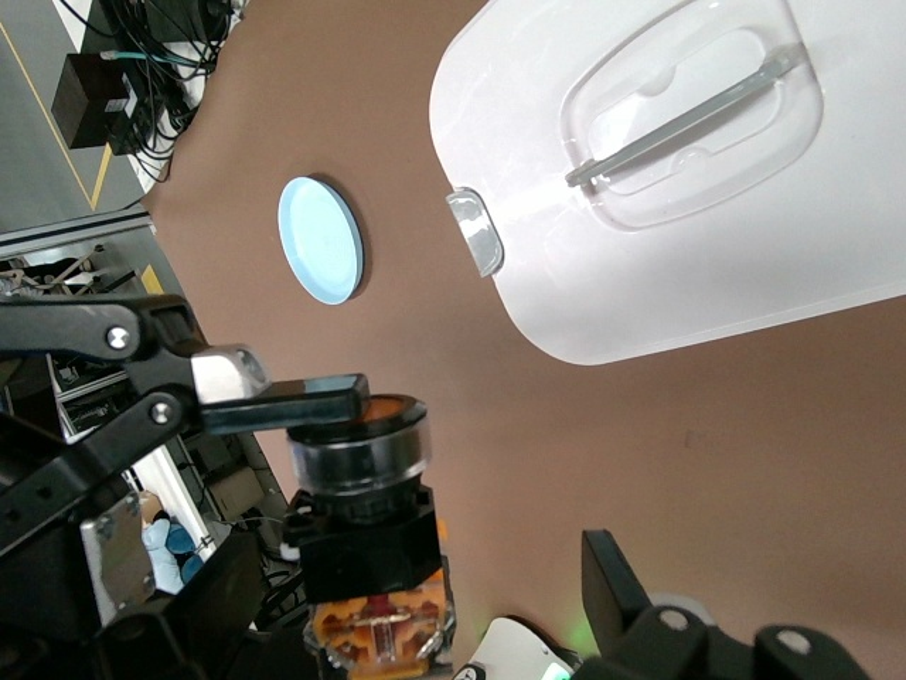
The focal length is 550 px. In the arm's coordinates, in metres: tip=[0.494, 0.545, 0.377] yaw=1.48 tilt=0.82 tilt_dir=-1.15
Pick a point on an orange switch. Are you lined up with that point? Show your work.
Orange switch: at (365, 489)
Where the gripper would land if it went straight down: (706, 309)
Gap right in the picture ≈ -0.052 m
Gap up in the picture ≈ -0.025 m
Picture right, in the arm's axes = (cos(yaw), sin(yaw)) = (cos(1.48), sin(1.48)) = (0.091, 0.996)
Picture up, in the arm's axes = (-sin(yaw), cos(yaw)) = (-0.996, 0.091)
Move = gap right × picture right + gap up × picture up = -0.052 × (0.091, 0.996) + (-0.025) × (-0.996, 0.091) = (0.020, -0.054) m
Goal = tip + move = (0.494, 0.545) + (0.020, -0.054) = (0.514, 0.491) m
Length of the move = √(0.020² + (-0.054)²) = 0.058 m
Lined up (within 0.02 m)? 0.058 ≥ 0.02, so no
